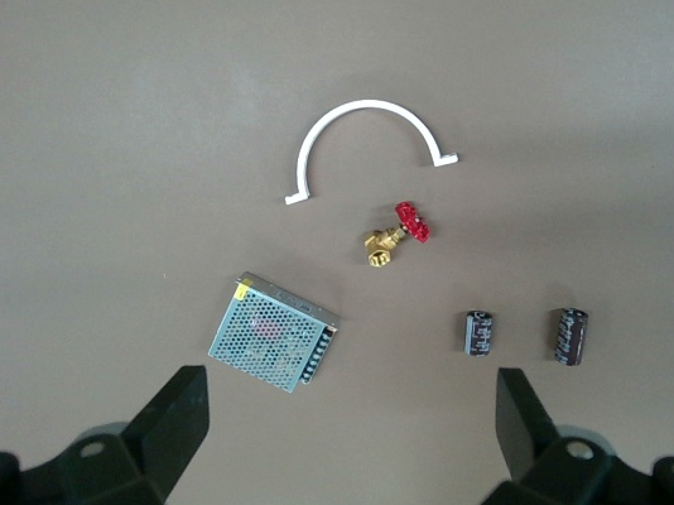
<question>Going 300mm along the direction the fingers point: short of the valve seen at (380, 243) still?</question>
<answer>Yes.</answer>
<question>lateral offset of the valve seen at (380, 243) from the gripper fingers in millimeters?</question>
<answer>Right by 7mm.</answer>
